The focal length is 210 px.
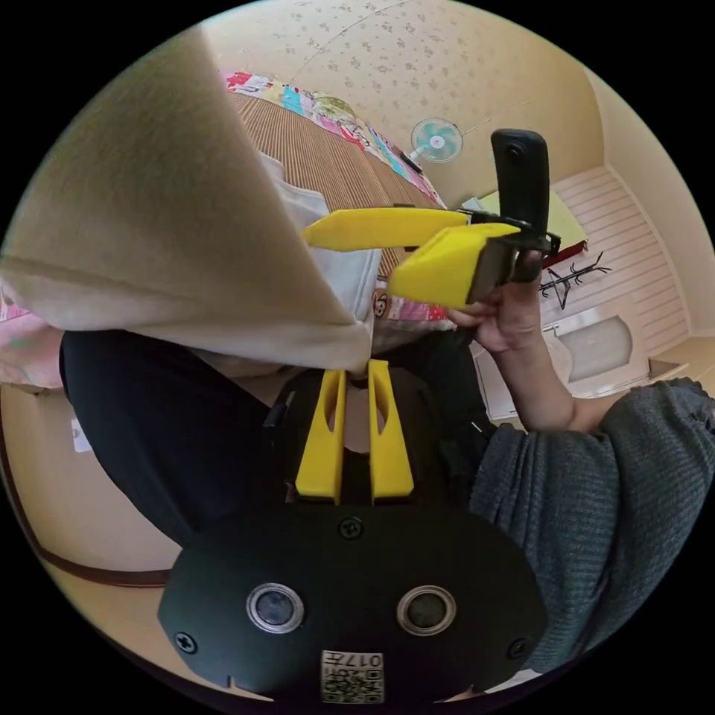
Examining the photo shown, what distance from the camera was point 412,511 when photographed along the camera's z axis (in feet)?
0.163

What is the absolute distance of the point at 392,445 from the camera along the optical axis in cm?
7.6

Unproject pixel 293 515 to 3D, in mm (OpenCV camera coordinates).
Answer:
(-19, 42, 48)

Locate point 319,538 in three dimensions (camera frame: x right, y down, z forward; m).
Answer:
(-0.011, 0.045, 0.043)

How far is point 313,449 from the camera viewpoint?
0.241 ft

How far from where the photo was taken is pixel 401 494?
0.061 m

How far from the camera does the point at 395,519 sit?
0.156 ft

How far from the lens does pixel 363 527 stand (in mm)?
46

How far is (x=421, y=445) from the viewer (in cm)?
7.6

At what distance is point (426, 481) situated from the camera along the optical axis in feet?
0.208

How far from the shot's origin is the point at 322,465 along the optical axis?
0.068 metres

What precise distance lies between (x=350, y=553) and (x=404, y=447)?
0.043 metres

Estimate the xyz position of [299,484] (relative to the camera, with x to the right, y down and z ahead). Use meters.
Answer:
(-0.020, 0.039, 0.062)

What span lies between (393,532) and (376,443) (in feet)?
0.115
